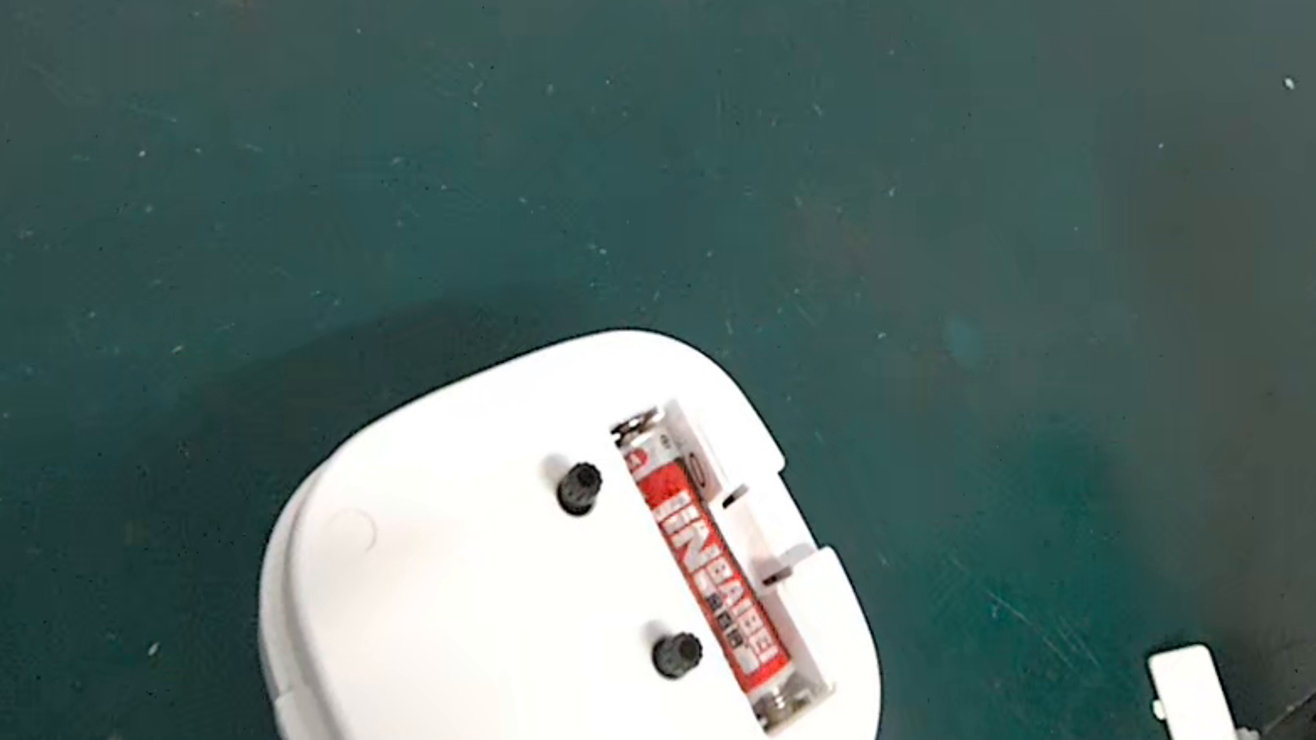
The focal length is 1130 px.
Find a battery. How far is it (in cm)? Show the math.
Pixel: (661, 458)
Opposite edges: (638, 416), (791, 718)
Span in the image = √((791 − 638)² + (718 − 416)²) = 339 px
True span ≈ 5.4 cm
Distance from the camera = focal length × true span / span in the image = 1130 × 5.4 / 339 = 18.0 cm
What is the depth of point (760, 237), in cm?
27.6
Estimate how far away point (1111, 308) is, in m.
0.33
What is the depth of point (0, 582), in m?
0.17
